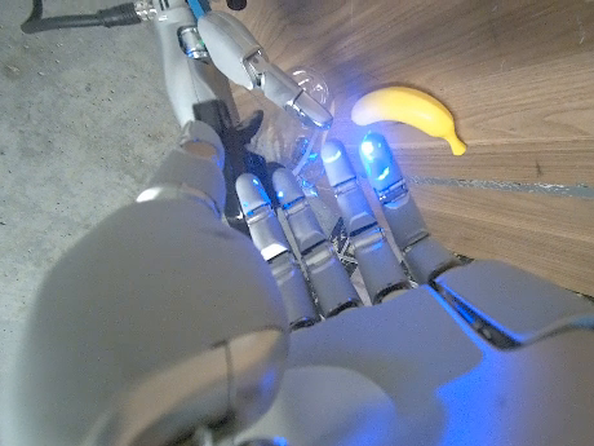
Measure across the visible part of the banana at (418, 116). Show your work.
True size ≈ 12.6 cm
Opposite edges: (359, 98), (453, 127)
Size in the image = √((453 - 359)² + (127 - 98)²) = 98 px
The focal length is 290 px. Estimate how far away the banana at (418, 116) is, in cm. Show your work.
Distance from the camera = focal length × true size / size in the image = 290 × 12.6 / 98 = 37.3 cm
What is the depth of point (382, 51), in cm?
32.5
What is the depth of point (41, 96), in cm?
60.5
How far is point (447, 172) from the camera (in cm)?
44.0
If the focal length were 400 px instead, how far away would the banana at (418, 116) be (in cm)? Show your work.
Distance from the camera = focal length × true size / size in the image = 400 × 12.6 / 98 = 51.4 cm
